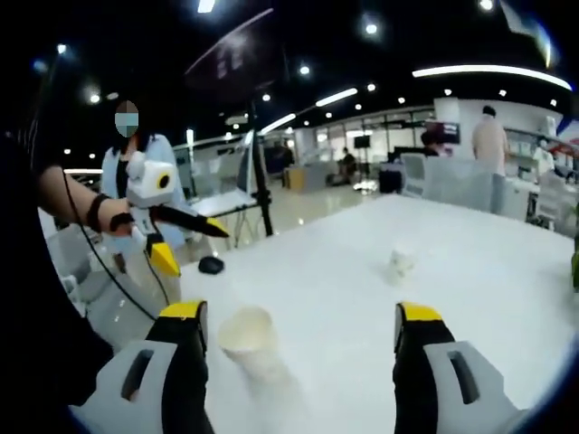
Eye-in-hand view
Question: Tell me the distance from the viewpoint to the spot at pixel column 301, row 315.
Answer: Roughly 0.332 m.

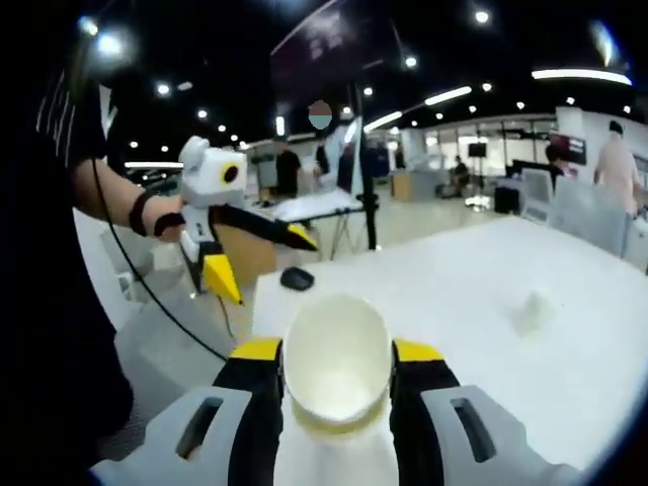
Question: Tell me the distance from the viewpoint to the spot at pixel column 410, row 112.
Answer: Roughly 4.704 m.

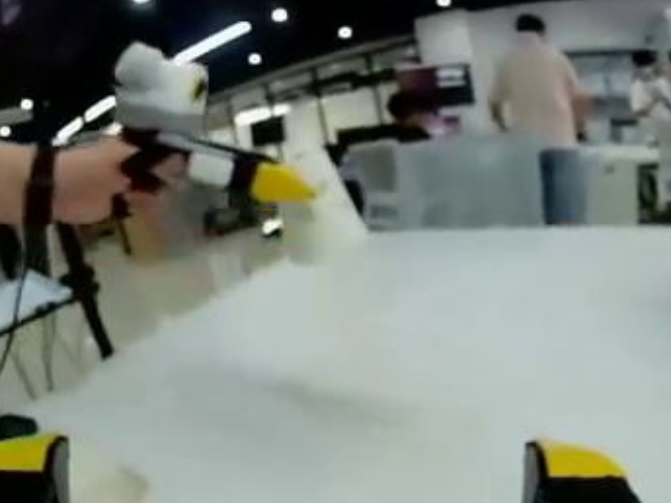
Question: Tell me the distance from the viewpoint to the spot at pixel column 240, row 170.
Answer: Roughly 0.308 m.

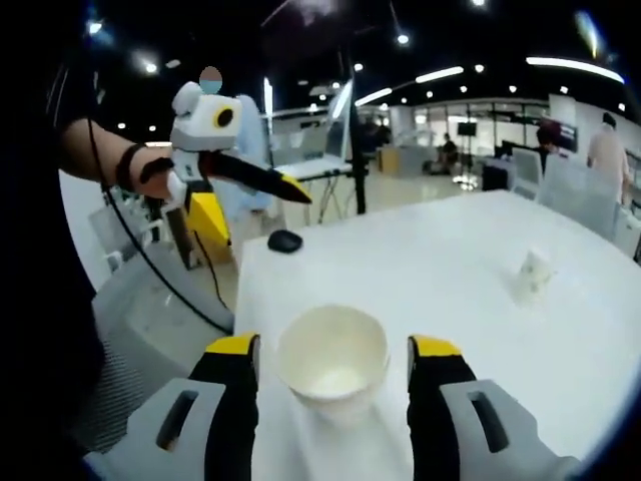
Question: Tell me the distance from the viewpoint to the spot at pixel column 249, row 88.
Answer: Roughly 3.619 m.

